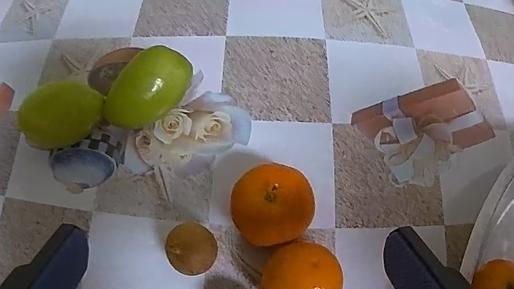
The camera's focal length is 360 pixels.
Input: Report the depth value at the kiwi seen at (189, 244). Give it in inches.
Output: Maybe 6 inches.
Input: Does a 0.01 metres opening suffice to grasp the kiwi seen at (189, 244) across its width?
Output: Nope
